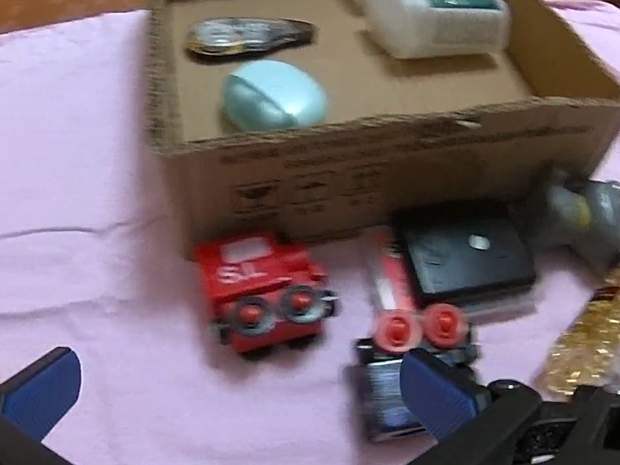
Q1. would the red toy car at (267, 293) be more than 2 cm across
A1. Yes.

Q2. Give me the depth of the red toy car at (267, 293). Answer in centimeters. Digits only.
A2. 20.6

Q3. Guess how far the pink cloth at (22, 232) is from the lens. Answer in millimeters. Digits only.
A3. 256

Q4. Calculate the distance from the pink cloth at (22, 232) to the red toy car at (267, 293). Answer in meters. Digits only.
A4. 0.141

